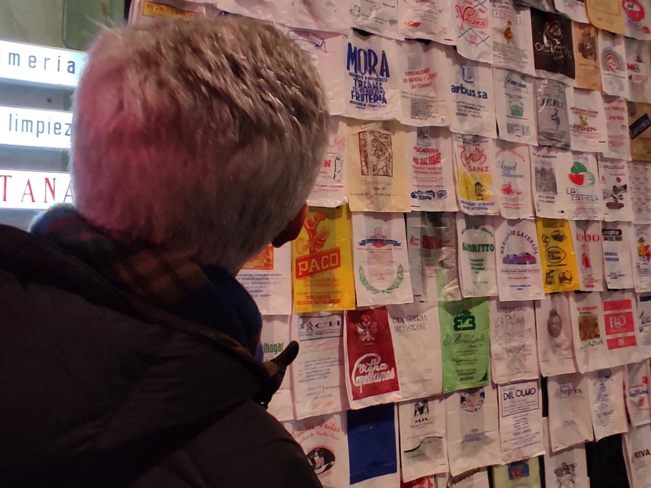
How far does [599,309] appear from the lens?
177 centimetres

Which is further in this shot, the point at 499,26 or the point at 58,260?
the point at 499,26

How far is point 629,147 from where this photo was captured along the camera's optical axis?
1.87m

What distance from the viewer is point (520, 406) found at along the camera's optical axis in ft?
5.24

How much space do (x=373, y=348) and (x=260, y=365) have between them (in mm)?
880

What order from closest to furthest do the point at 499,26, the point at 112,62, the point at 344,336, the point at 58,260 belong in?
the point at 58,260, the point at 112,62, the point at 344,336, the point at 499,26

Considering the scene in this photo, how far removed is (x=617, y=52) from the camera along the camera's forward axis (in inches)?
72.8

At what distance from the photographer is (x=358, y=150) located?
143cm

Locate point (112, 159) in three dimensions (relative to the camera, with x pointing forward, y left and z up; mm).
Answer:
(564, 208, 85)

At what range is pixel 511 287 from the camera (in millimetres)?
1602

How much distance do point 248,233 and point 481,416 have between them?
1207 mm

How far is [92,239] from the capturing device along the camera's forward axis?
54cm

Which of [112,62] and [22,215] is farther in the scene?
[22,215]

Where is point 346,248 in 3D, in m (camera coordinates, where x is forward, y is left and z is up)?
(1.40, -0.06, -0.01)

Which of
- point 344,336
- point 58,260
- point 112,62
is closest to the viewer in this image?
point 58,260

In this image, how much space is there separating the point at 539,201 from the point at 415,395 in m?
0.77

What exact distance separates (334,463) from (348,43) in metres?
1.10

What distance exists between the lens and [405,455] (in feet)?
4.73

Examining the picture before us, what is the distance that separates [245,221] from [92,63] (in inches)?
9.0

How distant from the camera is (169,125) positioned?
0.54m

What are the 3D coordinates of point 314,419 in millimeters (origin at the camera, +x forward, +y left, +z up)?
(1350, 22, -444)

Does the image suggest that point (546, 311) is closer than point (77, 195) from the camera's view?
No

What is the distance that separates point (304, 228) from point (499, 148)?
72cm
